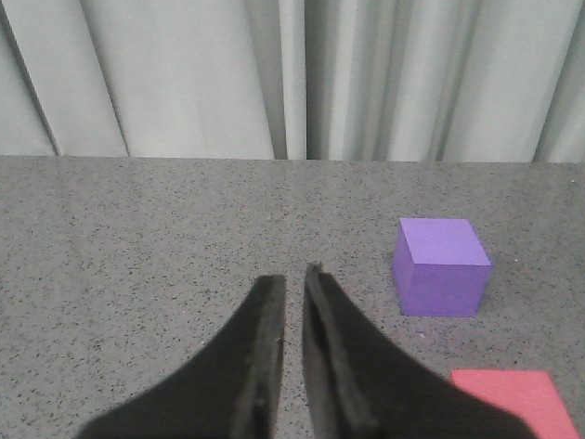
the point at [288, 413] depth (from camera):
324 millimeters.
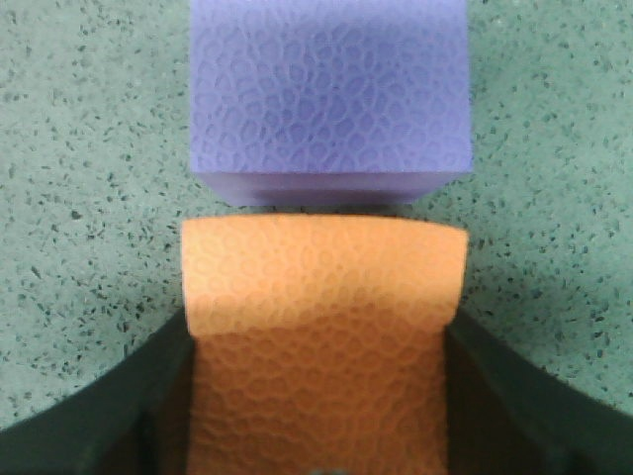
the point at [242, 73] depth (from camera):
104 millimeters.
